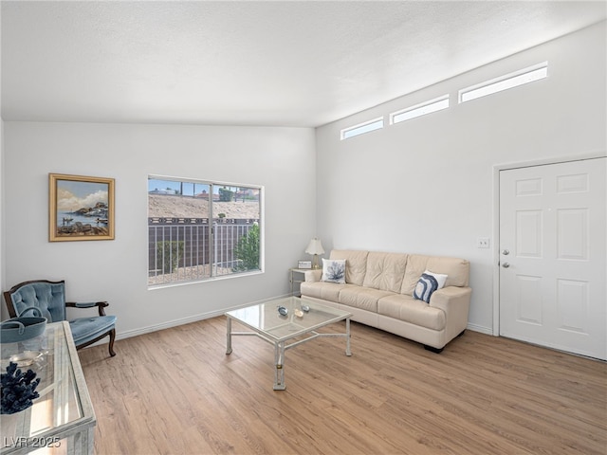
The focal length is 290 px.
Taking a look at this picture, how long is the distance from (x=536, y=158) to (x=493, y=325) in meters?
1.89

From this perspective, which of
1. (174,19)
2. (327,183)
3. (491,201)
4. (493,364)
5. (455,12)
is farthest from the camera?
(327,183)

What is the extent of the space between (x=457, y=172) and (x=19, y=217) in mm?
4754

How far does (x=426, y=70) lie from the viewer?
3.26 meters

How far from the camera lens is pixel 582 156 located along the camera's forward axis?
277 centimetres

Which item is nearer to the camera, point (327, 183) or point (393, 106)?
point (393, 106)

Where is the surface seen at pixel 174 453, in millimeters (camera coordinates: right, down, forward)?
(-751, 1312, 1686)

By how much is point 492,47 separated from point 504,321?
9.61 feet

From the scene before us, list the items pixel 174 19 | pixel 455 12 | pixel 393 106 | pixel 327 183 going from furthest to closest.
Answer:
pixel 327 183, pixel 393 106, pixel 455 12, pixel 174 19

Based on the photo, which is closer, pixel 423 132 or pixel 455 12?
pixel 455 12

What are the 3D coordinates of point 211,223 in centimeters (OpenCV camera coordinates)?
(-135, -6, 423)

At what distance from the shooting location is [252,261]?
15.5 ft

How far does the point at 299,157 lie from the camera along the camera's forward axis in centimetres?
514

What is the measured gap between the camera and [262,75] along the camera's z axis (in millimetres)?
2625

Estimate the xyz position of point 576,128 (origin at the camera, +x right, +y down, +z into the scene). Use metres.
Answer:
(2.64, -0.96, 2.81)

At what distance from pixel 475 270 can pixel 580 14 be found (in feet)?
8.45

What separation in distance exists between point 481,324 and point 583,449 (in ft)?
5.95

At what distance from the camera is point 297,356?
9.48 ft

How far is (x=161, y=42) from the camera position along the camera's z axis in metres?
1.89

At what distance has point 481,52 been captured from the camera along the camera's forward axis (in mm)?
3012

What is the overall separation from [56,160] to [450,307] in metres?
4.32

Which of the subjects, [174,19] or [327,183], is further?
[327,183]

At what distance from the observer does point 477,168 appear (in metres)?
3.45
